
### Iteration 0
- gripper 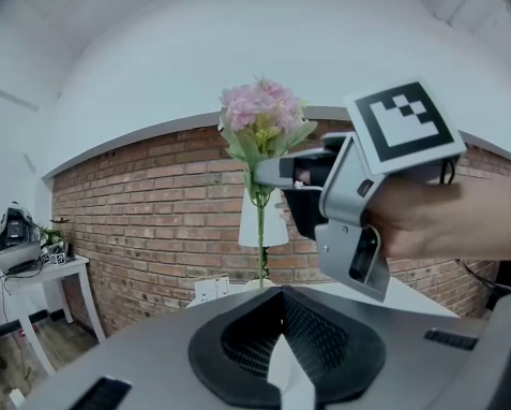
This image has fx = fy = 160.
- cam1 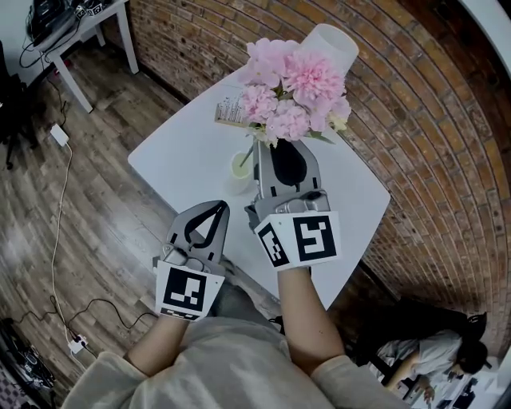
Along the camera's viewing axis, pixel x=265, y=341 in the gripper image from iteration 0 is 0.082 meters out.
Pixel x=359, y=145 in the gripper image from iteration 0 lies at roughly 0.083 meters from the camera.

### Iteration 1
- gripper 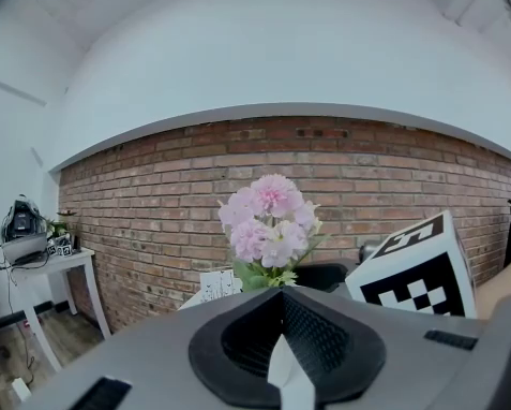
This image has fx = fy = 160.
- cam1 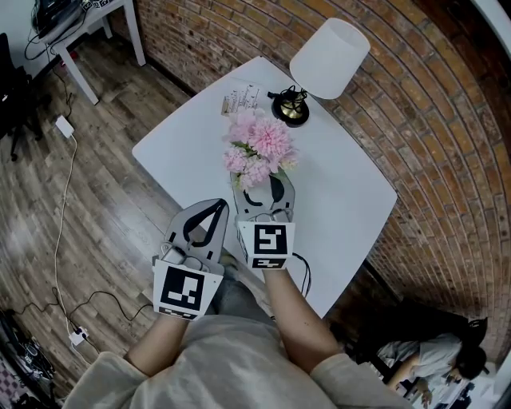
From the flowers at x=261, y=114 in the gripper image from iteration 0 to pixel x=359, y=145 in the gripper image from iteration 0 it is 0.114 meters.
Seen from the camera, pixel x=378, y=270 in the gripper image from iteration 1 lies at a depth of 0.064 meters.
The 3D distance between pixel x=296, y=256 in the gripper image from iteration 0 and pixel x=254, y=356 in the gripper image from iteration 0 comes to 0.588 meters.
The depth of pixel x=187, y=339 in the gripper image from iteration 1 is 0.052 meters.
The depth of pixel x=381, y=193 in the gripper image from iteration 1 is 0.562 meters.
